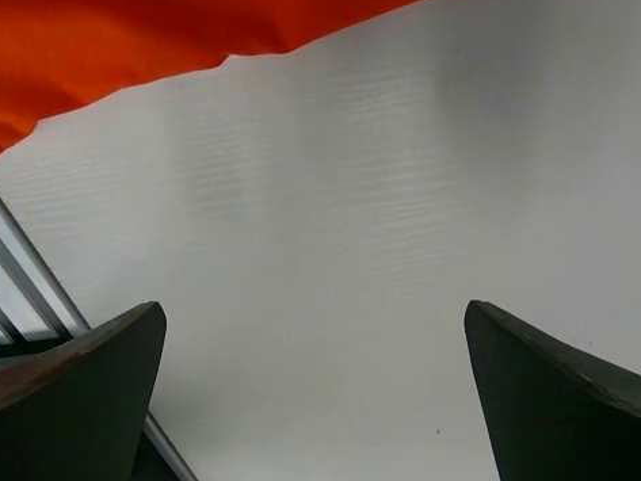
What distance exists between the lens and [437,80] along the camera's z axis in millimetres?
199

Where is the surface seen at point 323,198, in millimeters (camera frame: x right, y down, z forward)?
(1, -18, 233)

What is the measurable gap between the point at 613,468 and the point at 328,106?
161 millimetres

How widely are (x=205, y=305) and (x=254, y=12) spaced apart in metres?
0.15

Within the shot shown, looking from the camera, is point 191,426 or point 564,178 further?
point 191,426

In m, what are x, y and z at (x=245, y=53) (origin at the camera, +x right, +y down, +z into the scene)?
(-0.026, -0.065, 0.185)

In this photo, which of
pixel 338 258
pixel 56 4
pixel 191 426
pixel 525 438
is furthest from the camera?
pixel 191 426

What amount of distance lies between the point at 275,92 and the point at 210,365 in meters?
0.17

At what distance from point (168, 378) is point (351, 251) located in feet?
0.49

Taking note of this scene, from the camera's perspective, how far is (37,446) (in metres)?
0.08

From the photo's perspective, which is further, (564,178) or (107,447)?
(564,178)

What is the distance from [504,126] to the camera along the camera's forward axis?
0.21m

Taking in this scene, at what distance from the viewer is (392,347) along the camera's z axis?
28.9cm

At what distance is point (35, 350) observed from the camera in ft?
0.98

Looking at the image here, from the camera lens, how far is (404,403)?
318mm

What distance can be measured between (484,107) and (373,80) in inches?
1.75

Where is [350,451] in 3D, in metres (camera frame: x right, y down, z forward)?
(0.020, 0.143, 0.355)

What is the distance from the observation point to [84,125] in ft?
0.71

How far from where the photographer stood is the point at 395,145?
216 millimetres

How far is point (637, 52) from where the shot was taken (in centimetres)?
18.8

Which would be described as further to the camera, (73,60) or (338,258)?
(338,258)

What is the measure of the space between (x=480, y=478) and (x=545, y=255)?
0.20 metres

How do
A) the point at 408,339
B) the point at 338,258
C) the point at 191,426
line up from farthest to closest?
the point at 191,426 > the point at 408,339 > the point at 338,258
